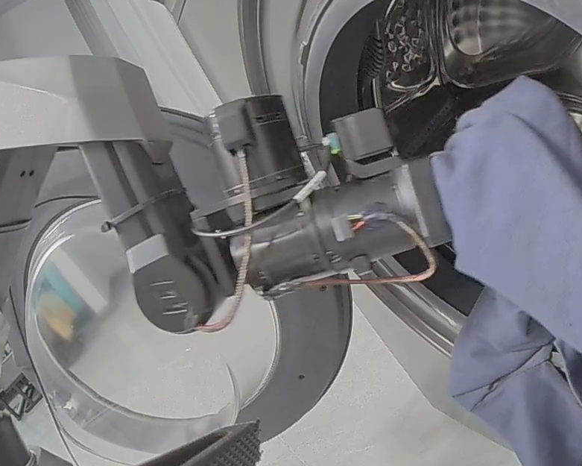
distance camera to the point at <443, 327>	37 cm
distance camera to the point at <184, 86>	177 cm
distance camera to the point at <130, 2>	170 cm
distance camera to the point at <135, 40>	197 cm
distance camera to the point at <510, 366>	27 cm
distance camera to the point at <569, 411>	25 cm
Euclidean distance the point at <305, 381> to the point at <135, 40>	209 cm
